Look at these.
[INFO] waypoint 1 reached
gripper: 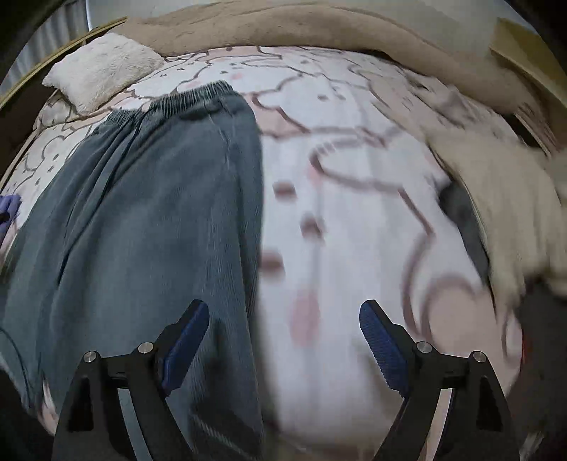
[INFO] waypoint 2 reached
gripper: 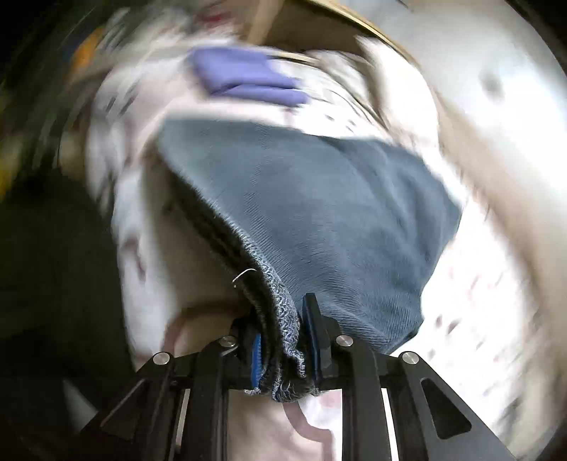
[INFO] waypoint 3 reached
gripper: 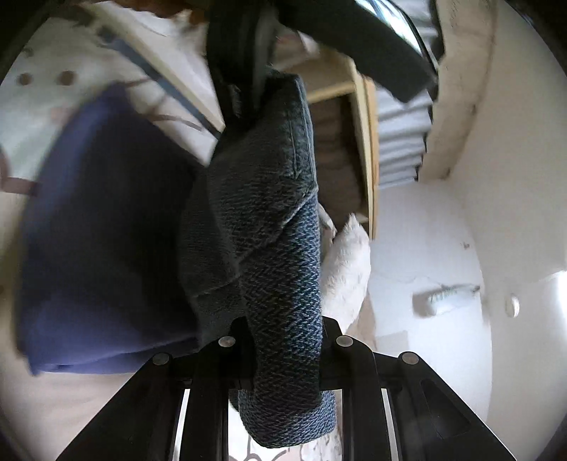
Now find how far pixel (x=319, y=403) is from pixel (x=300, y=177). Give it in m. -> 0.089
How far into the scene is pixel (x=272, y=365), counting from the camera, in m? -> 0.070
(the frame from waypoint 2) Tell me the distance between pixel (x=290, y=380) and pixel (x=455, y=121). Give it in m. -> 1.150
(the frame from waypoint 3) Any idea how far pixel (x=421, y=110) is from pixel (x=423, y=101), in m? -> 0.060
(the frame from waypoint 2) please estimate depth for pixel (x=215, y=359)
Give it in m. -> 0.071
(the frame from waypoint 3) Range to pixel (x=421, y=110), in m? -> 0.707
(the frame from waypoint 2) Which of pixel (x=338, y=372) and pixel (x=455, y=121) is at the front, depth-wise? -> pixel (x=338, y=372)
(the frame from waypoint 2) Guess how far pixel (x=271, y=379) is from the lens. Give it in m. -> 0.084
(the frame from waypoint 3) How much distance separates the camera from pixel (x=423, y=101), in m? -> 0.653
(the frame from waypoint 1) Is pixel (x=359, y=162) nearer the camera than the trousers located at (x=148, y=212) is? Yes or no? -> no
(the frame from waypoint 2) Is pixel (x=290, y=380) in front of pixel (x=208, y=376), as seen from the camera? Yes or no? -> no
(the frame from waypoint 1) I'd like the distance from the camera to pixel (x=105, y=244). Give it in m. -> 0.176
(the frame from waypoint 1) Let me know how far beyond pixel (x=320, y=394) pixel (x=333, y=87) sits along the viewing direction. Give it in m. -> 0.231
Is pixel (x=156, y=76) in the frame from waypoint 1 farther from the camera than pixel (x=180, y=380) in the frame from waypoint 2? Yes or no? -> yes
